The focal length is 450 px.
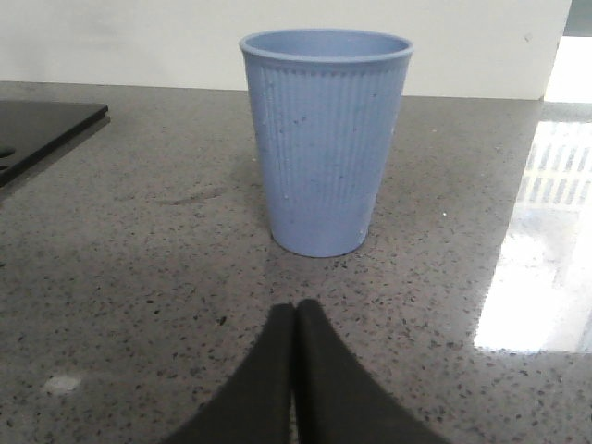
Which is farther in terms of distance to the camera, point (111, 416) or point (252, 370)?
point (111, 416)

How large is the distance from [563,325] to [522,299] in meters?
0.02

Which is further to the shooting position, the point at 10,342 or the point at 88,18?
the point at 88,18

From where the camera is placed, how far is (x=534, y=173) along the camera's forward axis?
1.163 feet

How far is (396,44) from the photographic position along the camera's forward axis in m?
0.23

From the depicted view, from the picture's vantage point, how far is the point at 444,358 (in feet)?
0.62

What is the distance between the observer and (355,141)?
0.21 meters

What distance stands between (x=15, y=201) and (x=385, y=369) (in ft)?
0.86

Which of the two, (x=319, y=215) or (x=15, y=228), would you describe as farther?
(x=15, y=228)

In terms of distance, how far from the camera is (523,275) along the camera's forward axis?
24.1 centimetres

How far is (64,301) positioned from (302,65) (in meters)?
0.15

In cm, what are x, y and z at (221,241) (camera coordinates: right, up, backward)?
(-4.5, -1.7, -26.3)

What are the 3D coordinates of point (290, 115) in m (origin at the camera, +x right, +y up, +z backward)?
(-0.004, 0.044, -0.203)

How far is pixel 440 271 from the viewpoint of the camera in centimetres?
24.2

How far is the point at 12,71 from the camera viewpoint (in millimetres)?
555

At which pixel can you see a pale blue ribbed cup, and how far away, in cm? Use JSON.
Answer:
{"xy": [324, 139], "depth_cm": 20.5}

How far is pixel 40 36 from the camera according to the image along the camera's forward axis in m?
0.53

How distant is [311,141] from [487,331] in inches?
4.58
